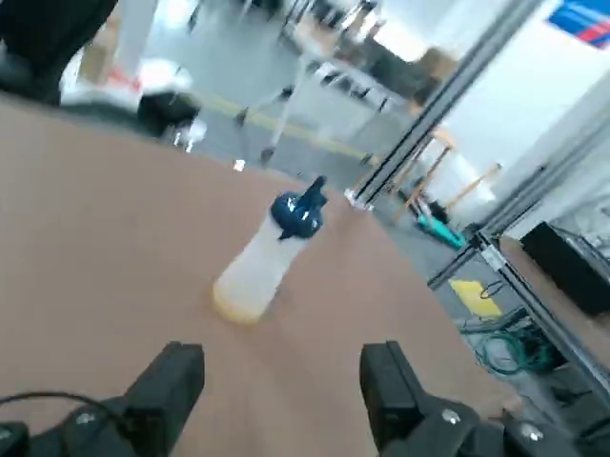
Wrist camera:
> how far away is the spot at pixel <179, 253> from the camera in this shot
46cm from the camera.
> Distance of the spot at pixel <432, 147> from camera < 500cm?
Yep
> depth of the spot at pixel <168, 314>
Close to 39cm.
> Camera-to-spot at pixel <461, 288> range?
That's 275cm.
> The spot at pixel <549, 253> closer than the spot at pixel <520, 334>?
Yep
